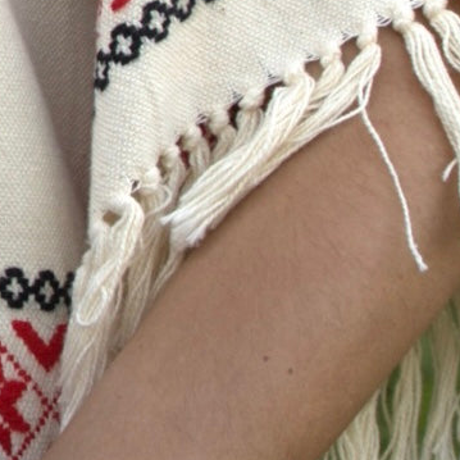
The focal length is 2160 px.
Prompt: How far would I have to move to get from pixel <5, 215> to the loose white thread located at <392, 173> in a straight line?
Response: roughly 158mm

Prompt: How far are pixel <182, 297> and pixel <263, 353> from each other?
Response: My estimate is 37mm.

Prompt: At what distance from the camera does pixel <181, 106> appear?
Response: The camera is 786mm from pixel <181, 106>.

